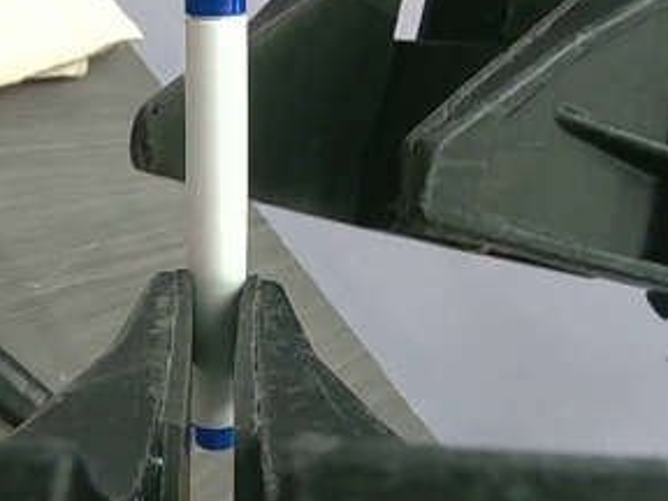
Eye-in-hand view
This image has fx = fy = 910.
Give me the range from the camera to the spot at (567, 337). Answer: From the lens, the spot at (567, 337) is about 635 mm away.
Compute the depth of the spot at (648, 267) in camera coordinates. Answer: The distance from the camera to the spot at (648, 267) is 170 mm.
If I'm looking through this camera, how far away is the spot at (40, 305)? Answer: The spot at (40, 305) lies at roughly 427 mm from the camera.
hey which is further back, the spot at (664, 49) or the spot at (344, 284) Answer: Of the pair the spot at (664, 49) and the spot at (344, 284), the one farther out is the spot at (344, 284).
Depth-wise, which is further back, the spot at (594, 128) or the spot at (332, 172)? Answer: Between the spot at (332, 172) and the spot at (594, 128), the one that lies farther from the camera is the spot at (332, 172).
